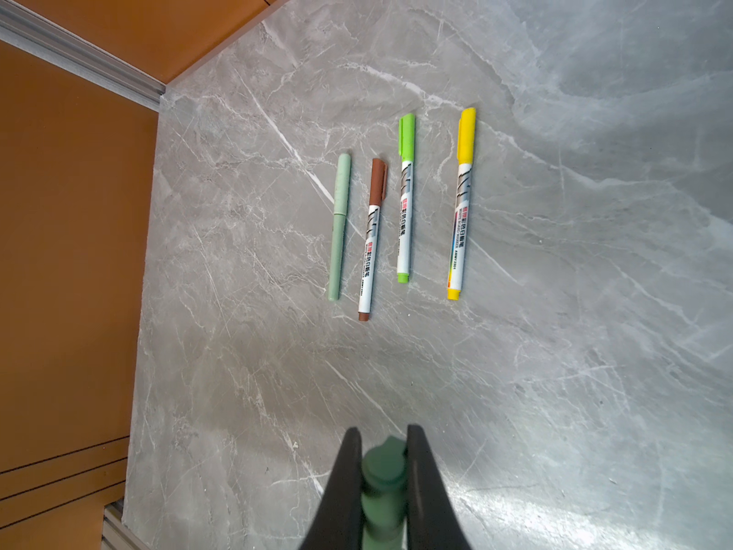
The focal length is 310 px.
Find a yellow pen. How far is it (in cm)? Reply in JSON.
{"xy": [467, 119], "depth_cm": 24.5}
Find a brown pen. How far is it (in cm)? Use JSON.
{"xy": [379, 167], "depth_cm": 28.8}
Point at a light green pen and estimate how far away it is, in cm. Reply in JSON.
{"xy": [342, 180], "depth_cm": 31.0}
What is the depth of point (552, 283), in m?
0.211
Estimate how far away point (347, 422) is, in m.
0.289
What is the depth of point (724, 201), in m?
0.171
